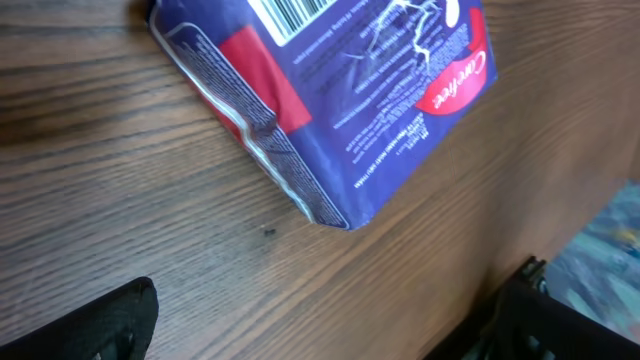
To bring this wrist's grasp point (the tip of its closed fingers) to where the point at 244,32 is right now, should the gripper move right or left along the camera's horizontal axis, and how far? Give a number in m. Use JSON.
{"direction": "left", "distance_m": 0.022}

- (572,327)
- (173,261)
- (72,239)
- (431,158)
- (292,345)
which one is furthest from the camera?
(431,158)

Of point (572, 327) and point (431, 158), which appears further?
point (431, 158)

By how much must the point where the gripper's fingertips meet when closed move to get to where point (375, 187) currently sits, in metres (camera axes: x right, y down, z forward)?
(0.025, -0.031, 0.050)

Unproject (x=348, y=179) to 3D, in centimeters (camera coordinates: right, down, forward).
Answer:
(1.1, -0.1, 13.5)

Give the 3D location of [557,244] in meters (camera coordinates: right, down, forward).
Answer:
(0.385, 0.103, 0.523)

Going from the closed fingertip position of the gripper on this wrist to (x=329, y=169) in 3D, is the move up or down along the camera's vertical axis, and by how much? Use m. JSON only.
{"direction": "up", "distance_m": 0.038}

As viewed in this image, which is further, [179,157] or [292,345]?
[292,345]

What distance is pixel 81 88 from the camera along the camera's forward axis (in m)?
0.121

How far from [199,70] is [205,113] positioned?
3.6 cm

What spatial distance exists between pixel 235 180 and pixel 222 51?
0.079m

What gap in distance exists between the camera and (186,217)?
0.158m

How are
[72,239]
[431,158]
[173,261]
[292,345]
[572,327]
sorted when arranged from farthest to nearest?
[431,158] > [292,345] > [173,261] > [72,239] > [572,327]

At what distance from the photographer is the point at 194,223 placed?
162 mm

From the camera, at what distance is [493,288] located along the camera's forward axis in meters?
0.416

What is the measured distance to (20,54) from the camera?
0.358 feet

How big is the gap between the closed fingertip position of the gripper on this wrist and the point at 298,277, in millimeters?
122

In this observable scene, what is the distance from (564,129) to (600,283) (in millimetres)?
648

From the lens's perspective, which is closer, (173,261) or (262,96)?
(262,96)

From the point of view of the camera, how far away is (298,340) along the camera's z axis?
0.231 meters

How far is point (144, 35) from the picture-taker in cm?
12.8

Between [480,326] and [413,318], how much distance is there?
0.412 feet

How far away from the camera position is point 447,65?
149mm

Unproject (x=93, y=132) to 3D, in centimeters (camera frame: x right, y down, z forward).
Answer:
(-9.0, -1.9, 12.7)

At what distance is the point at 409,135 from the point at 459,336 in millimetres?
331

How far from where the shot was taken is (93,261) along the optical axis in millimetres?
140

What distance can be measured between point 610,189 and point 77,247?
0.812 m
